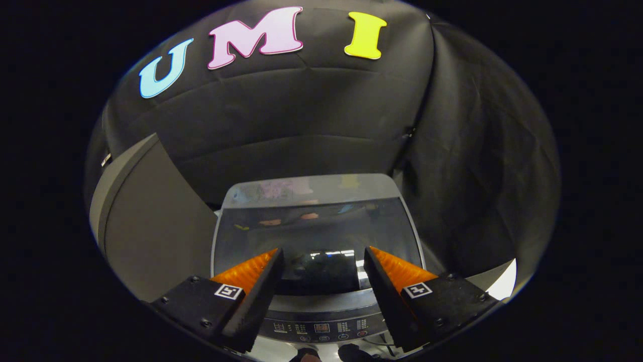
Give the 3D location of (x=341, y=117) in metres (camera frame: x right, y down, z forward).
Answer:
(0.066, -0.326, 0.651)

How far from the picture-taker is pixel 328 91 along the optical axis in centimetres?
54.0

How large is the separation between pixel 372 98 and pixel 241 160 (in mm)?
701

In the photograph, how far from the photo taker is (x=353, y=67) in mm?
459

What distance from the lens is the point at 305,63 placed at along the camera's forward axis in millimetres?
424

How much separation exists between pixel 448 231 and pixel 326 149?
0.815 meters

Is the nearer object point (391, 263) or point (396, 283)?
point (396, 283)

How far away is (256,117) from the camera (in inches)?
22.64

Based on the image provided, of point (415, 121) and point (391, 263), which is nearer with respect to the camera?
point (391, 263)

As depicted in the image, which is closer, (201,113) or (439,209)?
(201,113)

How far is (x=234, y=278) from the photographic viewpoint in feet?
0.268

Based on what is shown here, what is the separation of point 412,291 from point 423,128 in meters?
0.821

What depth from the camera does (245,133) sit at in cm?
62.0

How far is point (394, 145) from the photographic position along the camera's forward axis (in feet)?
2.690

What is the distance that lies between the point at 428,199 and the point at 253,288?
893 mm

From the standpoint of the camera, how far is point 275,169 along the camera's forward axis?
2.692 ft

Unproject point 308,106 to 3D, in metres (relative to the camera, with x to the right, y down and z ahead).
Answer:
(-0.073, -0.353, 0.584)

